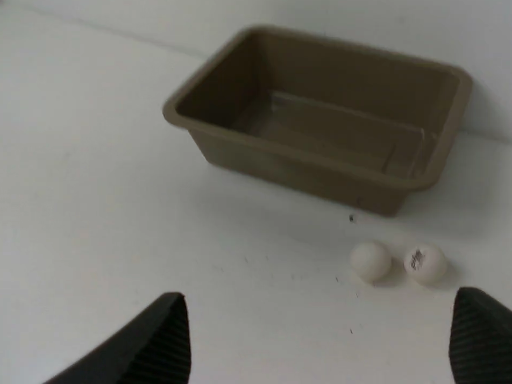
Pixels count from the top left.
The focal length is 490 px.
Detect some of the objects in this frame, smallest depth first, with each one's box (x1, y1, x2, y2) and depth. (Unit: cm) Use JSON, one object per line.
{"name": "white ball", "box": [404, 244, 447, 285], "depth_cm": 46.3}
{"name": "white ball", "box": [350, 241, 392, 283], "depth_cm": 46.6}
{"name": "brown plastic bin", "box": [163, 26, 472, 215], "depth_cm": 64.6}

